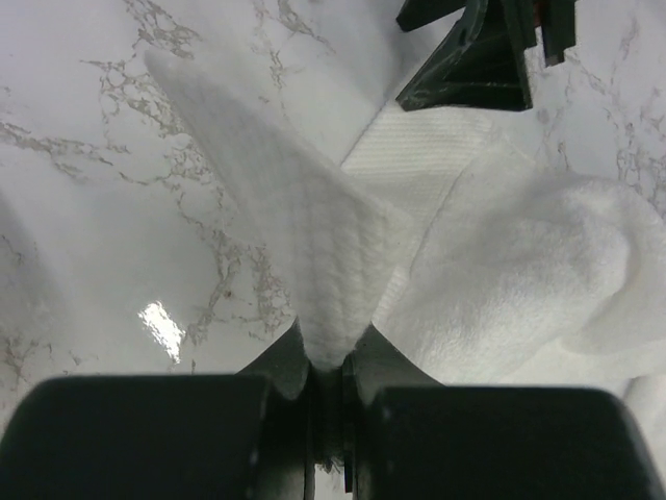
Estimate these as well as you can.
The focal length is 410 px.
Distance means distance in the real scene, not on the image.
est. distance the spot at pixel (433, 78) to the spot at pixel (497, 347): 16.4 cm
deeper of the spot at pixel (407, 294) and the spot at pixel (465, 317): The spot at pixel (407, 294)
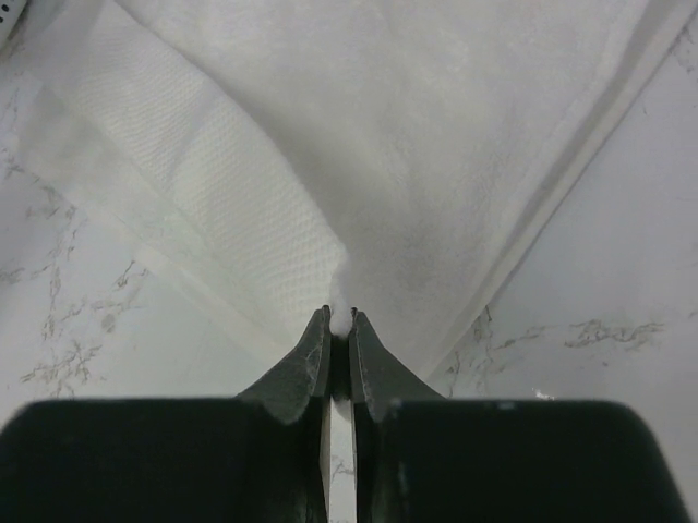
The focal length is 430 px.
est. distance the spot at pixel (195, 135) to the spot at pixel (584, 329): 24.5 cm
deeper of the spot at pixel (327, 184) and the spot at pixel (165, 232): The spot at pixel (165, 232)
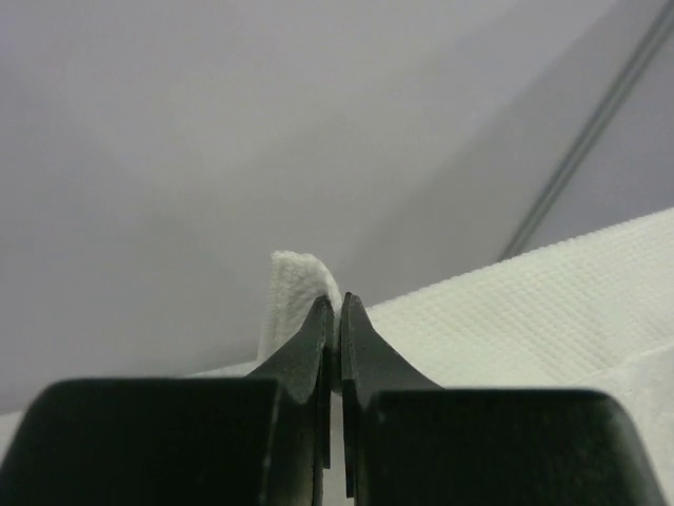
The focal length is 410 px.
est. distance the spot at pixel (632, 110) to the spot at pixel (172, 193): 78.8 cm
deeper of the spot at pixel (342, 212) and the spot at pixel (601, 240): The spot at pixel (342, 212)
